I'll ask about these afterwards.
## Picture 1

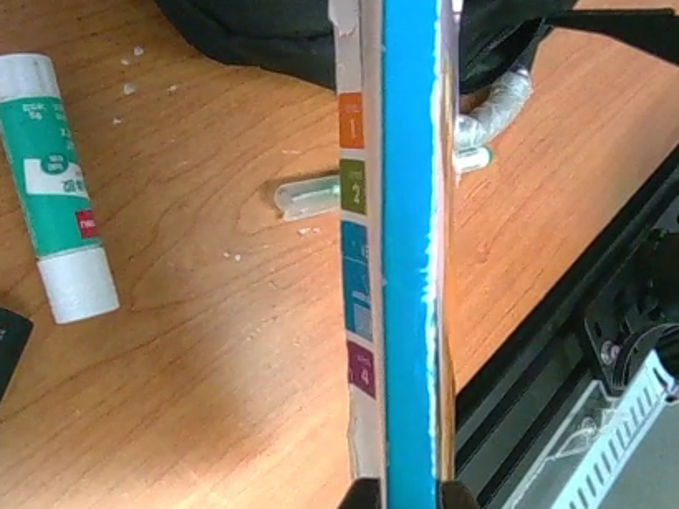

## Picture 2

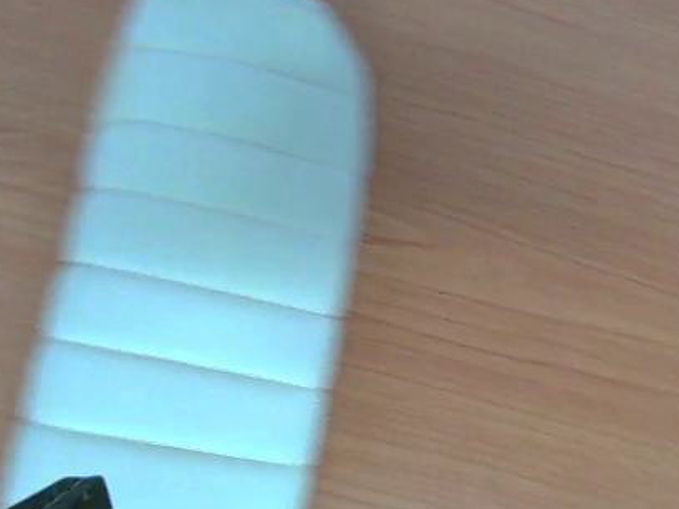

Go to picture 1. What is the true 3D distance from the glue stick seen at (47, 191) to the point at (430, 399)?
about 6.7 in

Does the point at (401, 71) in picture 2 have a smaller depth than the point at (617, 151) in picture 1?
yes

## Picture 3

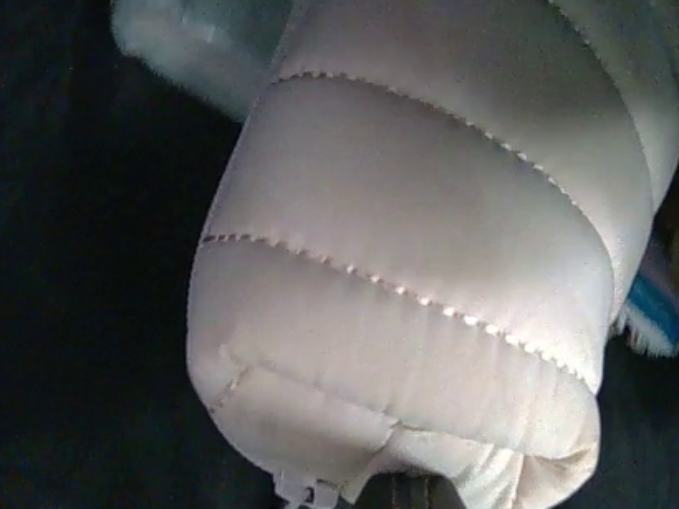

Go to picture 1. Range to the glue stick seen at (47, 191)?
about 8.1 in

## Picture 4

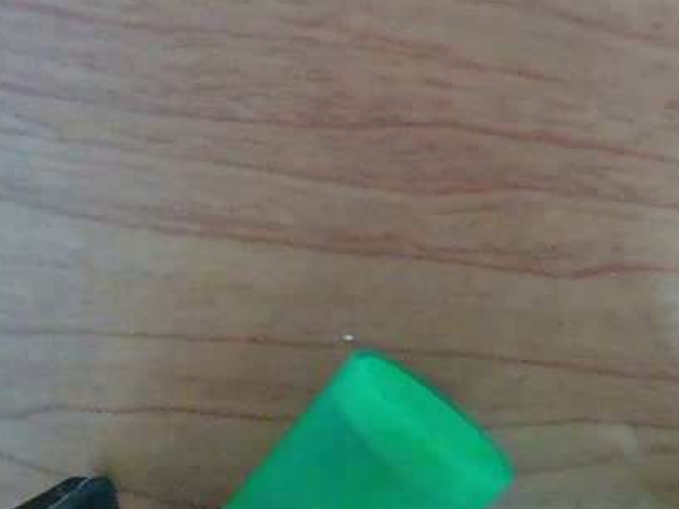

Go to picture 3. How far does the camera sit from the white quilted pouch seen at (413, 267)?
about 3.5 in

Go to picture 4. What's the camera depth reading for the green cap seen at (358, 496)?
about 3.0 in

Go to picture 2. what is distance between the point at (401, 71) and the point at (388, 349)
about 4.3 in

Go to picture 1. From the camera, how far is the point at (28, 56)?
about 8.1 in

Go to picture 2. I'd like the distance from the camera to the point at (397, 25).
about 10.3 in

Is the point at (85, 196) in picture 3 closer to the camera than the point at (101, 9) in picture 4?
no

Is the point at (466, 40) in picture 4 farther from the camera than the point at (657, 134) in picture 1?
no

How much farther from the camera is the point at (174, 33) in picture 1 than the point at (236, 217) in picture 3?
6.2 in

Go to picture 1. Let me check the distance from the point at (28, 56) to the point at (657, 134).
about 17.2 in

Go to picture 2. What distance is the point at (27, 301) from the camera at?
about 9.6 in

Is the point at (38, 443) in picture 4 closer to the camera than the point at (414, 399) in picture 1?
no

